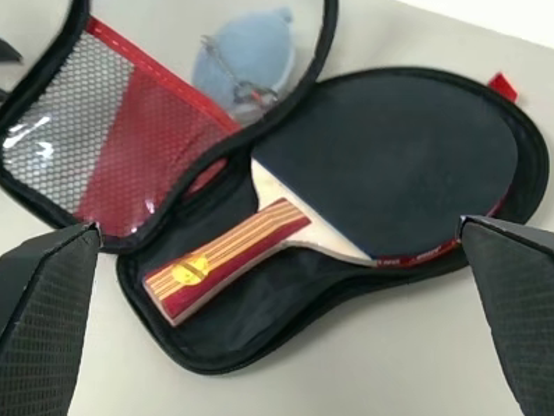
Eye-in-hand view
### Could you check which is nearer to the camera, the point at (500, 236) or the point at (349, 120)?
point at (500, 236)

### What's the camera depth reading for the point at (244, 299), in centimeters? Number only.
27.7

### depth of the point at (253, 157)
(in centimeters) Number only.
33.4

### How far is it from the point at (500, 236) over to the point at (349, 120), in centimeters? Number only.
25.5

### How far apart are the point at (472, 175) and the point at (253, 157) in real space, point to point, in centimeters? Number only.
12.2

### Distance from the point at (156, 131) to the point at (244, 299), in centimeters? Number only.
11.6

### Where along the depth axis is the point at (472, 175), counting from the camera, in centimeters? Number only.
30.5

